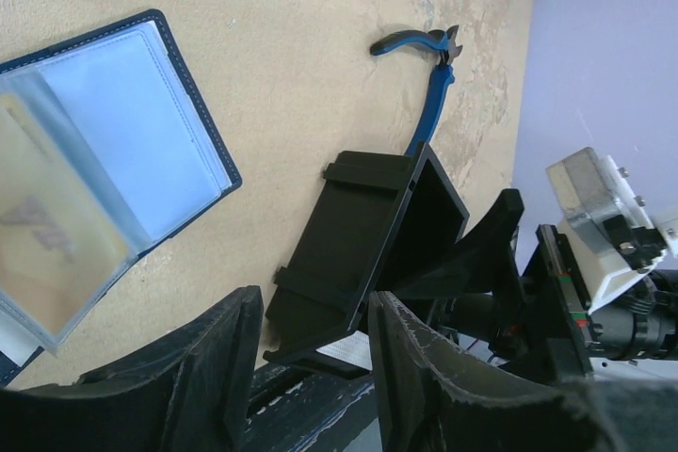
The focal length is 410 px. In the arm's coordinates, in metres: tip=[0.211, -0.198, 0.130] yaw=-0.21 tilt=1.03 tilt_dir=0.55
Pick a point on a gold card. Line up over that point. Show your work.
Gold card: at (17, 214)
Where the gripper would land: (160, 243)
Gap right in the picture: about -0.063 m
Gap up in the picture: about 0.025 m
Picture right, in the arm's axes = (cos(yaw), sin(yaw)) = (cos(-0.21), sin(-0.21)) = (0.978, -0.208)
Picture up, in the arm's axes = (-sin(yaw), cos(yaw)) = (0.208, 0.978)
Move = gap right * picture right + gap up * picture up = -0.063 * (0.978, -0.208) + 0.025 * (0.208, 0.978) = (-0.056, 0.038) m
Goal = tip + move = (0.211, -0.198) + (-0.056, 0.038) = (0.155, -0.160) m
Distance to move = sqrt((-0.056)^2 + 0.038^2) = 0.068 m
Lined up to begin with (within 0.02 m)? 0.068 >= 0.02, so no
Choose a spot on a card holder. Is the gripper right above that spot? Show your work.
Card holder: at (81, 162)
Where the gripper would land: (160, 243)
Gap right in the picture: about -0.035 m
Gap up in the picture: about 0.045 m
Picture right, in the arm's axes = (cos(yaw), sin(yaw)) = (cos(-0.21), sin(-0.21)) = (0.978, -0.208)
Picture up, in the arm's axes = (-sin(yaw), cos(yaw)) = (0.208, 0.978)
Move = gap right * picture right + gap up * picture up = -0.035 * (0.978, -0.208) + 0.045 * (0.208, 0.978) = (-0.025, 0.051) m
Goal = tip + move = (0.211, -0.198) + (-0.025, 0.051) = (0.186, -0.147) m
Distance to move = sqrt((-0.025)^2 + 0.051^2) = 0.057 m
Lined up (within 0.02 m)? 0.057 >= 0.02, so no
